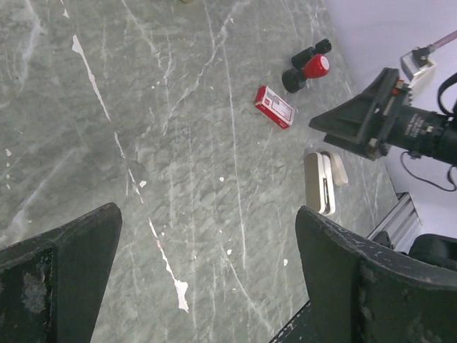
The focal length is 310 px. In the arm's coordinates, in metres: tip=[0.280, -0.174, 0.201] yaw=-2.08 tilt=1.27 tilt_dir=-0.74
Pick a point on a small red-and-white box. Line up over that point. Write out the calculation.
Small red-and-white box: at (273, 106)
Where the gripper would land: (92, 238)
Error right in the picture ~ 0.244 m
Error up in the picture ~ 0.222 m
Picture right, in the arm's axes = (cos(yaw), sin(yaw)) = (cos(-2.08), sin(-2.08)) = (-0.487, -0.873)
Picture up, in the arm's axes = (-sin(yaw), cos(yaw)) = (0.873, -0.487)
Move = error right * picture right + error up * picture up = 0.244 * (-0.487, -0.873) + 0.222 * (0.873, -0.487) = (0.075, -0.321) m
Goal = tip + move = (0.280, -0.174) + (0.075, -0.321) = (0.355, -0.495) m
Length of the move = sqrt(0.075**2 + (-0.321)**2) = 0.330 m
Already lined up (within 0.02 m)? 0.330 >= 0.02, so no
